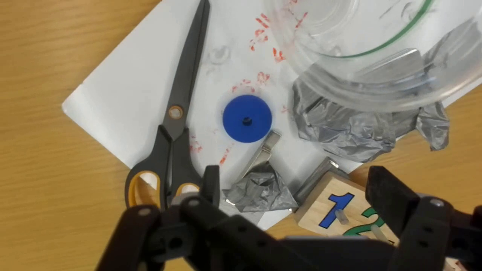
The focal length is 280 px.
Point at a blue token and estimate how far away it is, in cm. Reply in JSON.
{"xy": [247, 132], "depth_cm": 21.1}
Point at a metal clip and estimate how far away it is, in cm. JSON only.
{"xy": [263, 150], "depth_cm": 22.1}
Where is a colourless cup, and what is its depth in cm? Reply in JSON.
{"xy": [376, 75], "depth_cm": 20.2}
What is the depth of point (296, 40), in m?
0.197
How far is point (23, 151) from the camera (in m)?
0.227
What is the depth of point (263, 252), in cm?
8.1
